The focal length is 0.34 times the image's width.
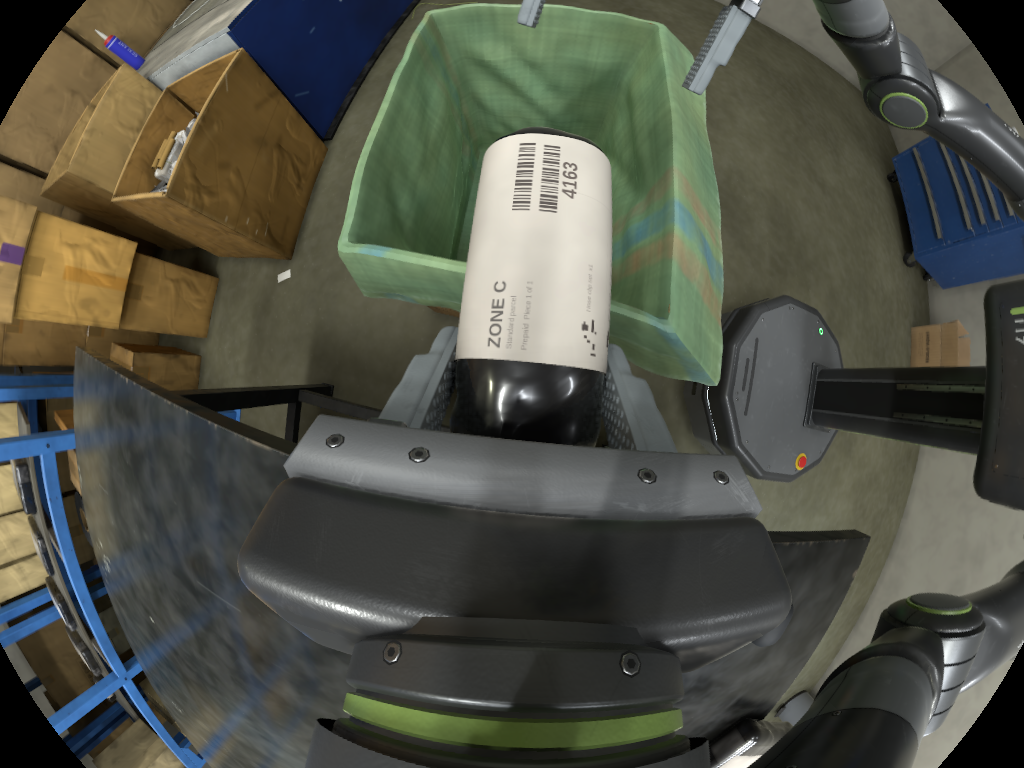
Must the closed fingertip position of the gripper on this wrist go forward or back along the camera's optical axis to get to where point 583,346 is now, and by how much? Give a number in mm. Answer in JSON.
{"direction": "back", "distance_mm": 42}

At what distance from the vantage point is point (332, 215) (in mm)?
989

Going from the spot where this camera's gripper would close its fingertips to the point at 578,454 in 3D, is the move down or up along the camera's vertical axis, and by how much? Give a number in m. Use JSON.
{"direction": "down", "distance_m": 0.031}

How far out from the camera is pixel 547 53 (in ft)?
1.599

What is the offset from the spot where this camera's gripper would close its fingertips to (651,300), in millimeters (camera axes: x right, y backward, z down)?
(179, -267, -98)

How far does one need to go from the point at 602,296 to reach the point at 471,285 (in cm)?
5.1

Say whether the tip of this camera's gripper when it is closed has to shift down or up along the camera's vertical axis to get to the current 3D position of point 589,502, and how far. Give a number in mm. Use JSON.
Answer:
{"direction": "down", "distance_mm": 38}

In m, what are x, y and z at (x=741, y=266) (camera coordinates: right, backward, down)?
(0.786, -0.956, -0.402)

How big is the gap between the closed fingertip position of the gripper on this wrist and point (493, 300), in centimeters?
4.7

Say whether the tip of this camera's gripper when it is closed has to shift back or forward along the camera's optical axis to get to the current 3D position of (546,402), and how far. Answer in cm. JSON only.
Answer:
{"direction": "back", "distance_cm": 4.4}

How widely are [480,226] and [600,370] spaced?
0.244 ft

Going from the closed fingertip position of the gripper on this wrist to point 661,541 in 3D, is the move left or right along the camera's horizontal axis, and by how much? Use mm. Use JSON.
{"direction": "right", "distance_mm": 19}

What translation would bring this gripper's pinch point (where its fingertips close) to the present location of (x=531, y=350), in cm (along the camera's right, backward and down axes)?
(-0.2, 4.5, 0.3)

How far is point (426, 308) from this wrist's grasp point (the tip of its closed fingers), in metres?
0.889

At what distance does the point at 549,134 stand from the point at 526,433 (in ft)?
0.414

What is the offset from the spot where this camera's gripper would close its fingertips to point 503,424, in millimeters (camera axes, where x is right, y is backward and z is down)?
(-12, 44, 29)

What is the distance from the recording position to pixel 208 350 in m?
1.014

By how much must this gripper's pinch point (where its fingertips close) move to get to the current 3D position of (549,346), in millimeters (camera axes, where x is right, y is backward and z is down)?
(4, 44, 2)

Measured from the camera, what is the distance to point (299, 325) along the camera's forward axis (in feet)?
3.278

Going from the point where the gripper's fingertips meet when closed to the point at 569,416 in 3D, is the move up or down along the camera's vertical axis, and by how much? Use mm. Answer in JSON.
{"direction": "down", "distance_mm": 26}
